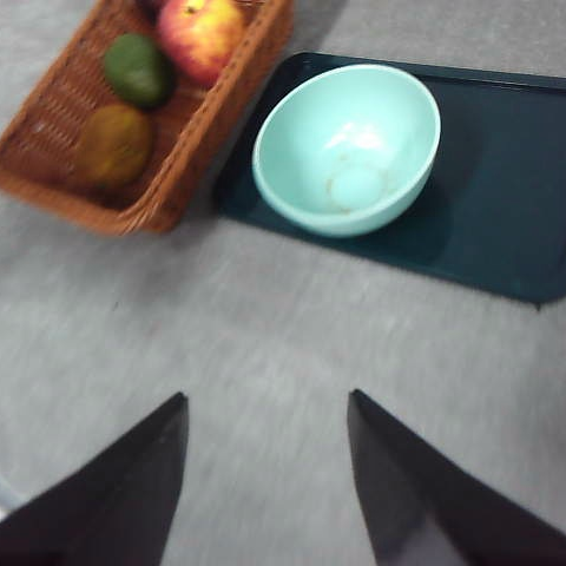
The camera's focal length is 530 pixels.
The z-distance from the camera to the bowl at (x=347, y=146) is 39.6 centimetres.
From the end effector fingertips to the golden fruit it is 37.1 centimetres.
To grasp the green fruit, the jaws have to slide left.
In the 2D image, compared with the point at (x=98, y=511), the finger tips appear higher.
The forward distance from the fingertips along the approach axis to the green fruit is 38.3 centimetres.
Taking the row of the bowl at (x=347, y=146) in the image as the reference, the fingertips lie below it.
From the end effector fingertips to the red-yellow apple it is 37.5 centimetres.
